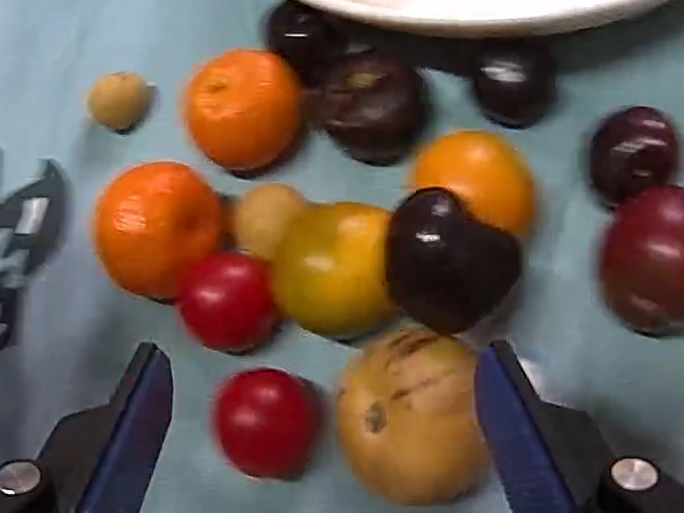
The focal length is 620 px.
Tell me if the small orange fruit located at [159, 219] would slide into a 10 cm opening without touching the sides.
yes
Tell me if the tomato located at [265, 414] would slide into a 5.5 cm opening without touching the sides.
yes
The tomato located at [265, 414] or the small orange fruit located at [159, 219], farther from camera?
the small orange fruit
